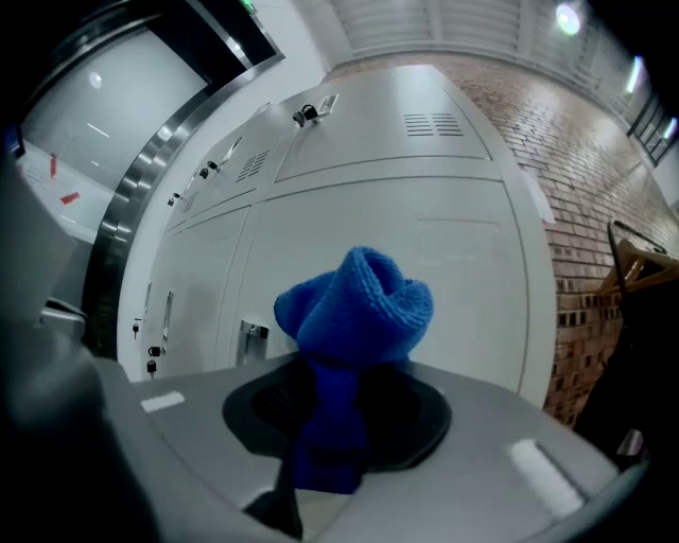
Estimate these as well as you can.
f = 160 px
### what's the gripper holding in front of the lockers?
a blue cloth

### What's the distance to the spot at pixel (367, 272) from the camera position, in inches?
2.4 inches

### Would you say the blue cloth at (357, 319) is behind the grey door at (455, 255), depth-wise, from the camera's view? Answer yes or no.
no

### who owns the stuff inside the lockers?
Can't tell from the photo who owns whatever is in there.

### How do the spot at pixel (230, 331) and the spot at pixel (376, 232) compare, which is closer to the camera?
the spot at pixel (376, 232)

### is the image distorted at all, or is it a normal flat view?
It's heavily distorted, with a fisheye look and dark corners.

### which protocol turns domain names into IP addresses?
DNS

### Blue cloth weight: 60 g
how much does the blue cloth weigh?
60 g

